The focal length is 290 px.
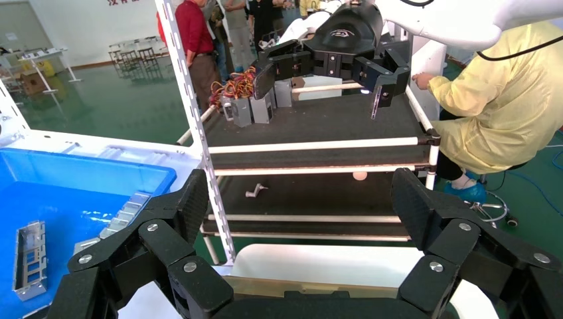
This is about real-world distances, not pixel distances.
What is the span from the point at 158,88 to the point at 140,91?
283 millimetres

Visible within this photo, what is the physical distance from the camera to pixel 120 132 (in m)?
3.436

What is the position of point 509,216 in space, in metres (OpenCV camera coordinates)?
(1.346, 0.316, 1.695)

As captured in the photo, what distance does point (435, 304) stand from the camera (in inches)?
2.79

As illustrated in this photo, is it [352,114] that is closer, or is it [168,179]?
[168,179]

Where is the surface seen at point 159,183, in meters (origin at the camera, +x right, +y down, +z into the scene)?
(-0.224, 0.038, 0.525)

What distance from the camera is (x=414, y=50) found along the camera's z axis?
1791mm

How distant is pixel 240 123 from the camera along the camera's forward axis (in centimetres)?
152.1

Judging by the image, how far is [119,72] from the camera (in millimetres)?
5277

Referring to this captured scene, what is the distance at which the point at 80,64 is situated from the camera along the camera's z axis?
17.450ft

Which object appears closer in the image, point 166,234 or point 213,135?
point 166,234

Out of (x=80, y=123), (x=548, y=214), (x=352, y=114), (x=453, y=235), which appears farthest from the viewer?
(x=80, y=123)

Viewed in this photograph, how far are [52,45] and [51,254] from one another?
21.115 feet

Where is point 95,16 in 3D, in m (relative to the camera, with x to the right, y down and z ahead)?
(-3.204, -2.512, 4.920)

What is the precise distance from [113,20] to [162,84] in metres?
1.468

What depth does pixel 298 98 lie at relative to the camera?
1686 mm

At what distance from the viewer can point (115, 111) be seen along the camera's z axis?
3889mm

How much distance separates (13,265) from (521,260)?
0.573 metres

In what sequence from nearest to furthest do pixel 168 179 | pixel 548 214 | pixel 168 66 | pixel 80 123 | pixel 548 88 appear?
1. pixel 168 179
2. pixel 548 88
3. pixel 548 214
4. pixel 80 123
5. pixel 168 66

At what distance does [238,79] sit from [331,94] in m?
0.565

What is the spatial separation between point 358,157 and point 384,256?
0.459 metres

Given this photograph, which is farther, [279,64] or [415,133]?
[415,133]

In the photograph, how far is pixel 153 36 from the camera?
16.747 feet
